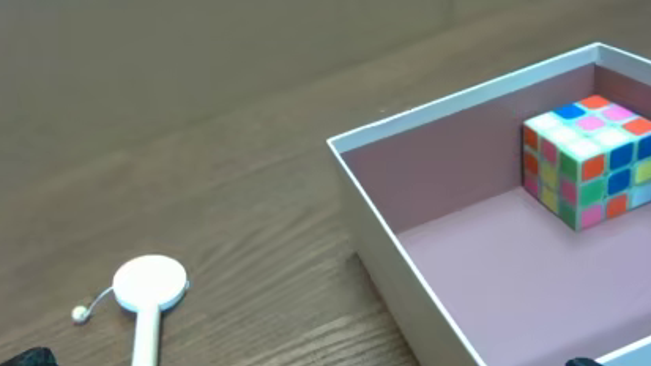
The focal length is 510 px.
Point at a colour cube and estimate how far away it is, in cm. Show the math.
Location: (591, 144)
Edges: (573, 104), (615, 216)
Apparent size = √((615 − 573)² + (216 − 104)²) = 120 px
Actual size ≈ 7.6 cm
Depth = focal length × actual size / apparent size = 510 × 7.6 / 120 = 32.3 cm
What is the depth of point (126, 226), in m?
0.46
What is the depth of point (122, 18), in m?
0.52
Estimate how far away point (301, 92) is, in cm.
59.0
